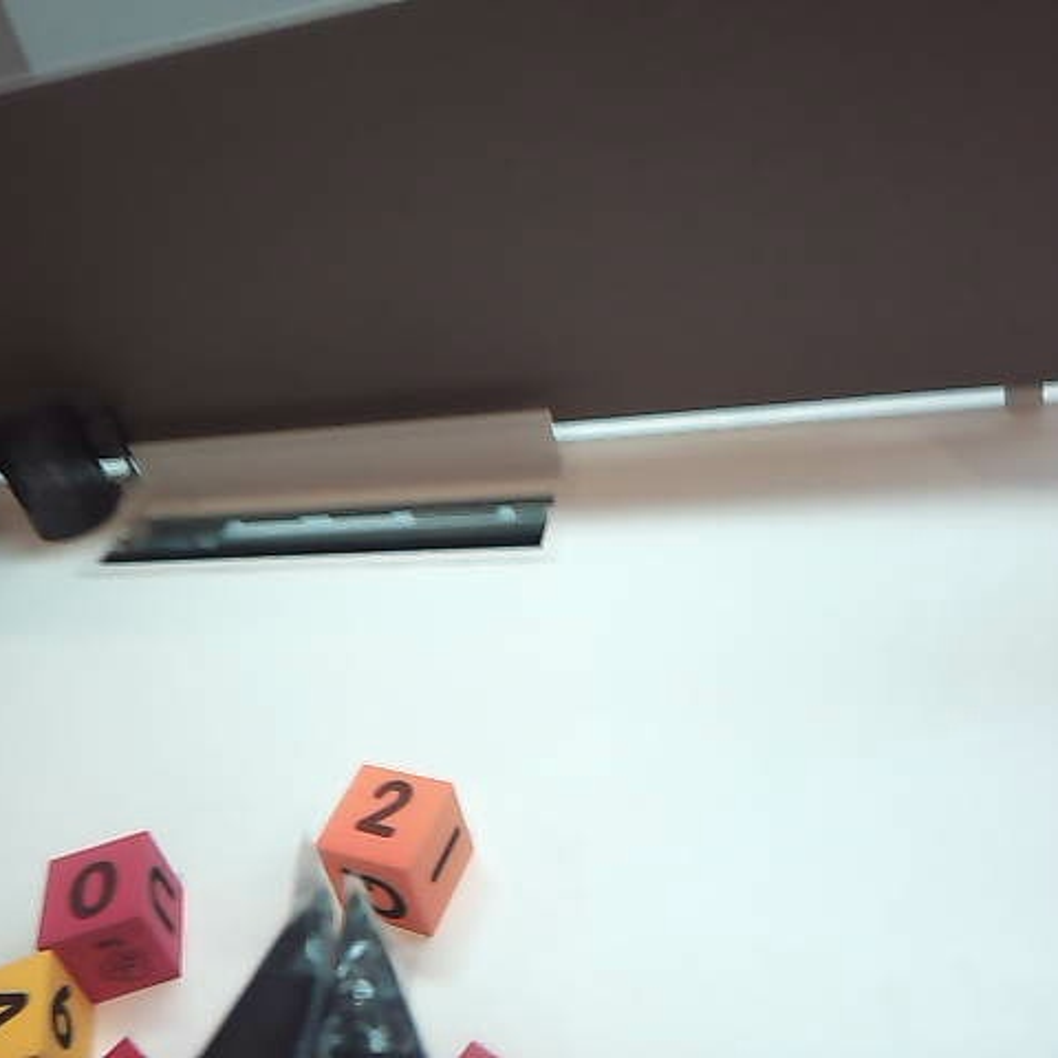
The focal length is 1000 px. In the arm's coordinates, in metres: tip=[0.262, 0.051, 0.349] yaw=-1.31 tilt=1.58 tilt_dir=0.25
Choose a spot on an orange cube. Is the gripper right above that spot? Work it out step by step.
Orange cube: pixel (397, 845)
Going straight down, the gripper lands: below the picture
Gap right in the picture ≈ -0.074 m
Gap up in the picture ≈ 0.253 m
Picture right, in the arm's axes = (cos(yaw), sin(yaw)) = (cos(-1.31), sin(-1.31)) = (0.258, -0.966)
Picture up, in the arm's axes = (-sin(yaw), cos(yaw)) = (0.966, 0.258)
Move = gap right × picture right + gap up × picture up = -0.074 × (0.258, -0.966) + 0.253 × (0.966, 0.258) = (0.225, 0.137) m
New position = tip + move = (0.262, 0.051) + (0.225, 0.137) = (0.487, 0.188) m
Distance to move = √(0.225² + 0.137²) = 0.263 m
Lined up (within 0.02 m)? 0.263 ≥ 0.02, so no
